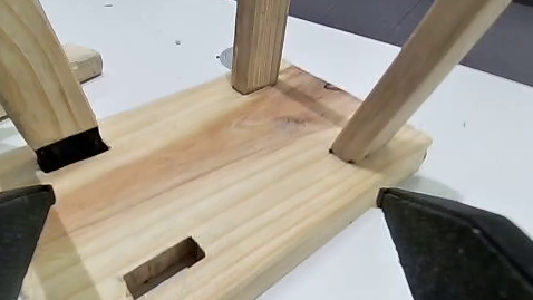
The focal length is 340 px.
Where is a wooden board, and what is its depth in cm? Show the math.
Location: (228, 172)
Edge pixels: (24, 298), (421, 134)
Span in pixels = sqrt((421 - 24)^2 + (298 - 134)^2) = 430 px
Real span: about 23.0 cm
Distance from the camera = focal length * real span / span in pixels = 340 * 23.0 / 430 = 18.2 cm
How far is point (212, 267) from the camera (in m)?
0.143
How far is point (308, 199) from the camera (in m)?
0.173
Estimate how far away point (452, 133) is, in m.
0.261
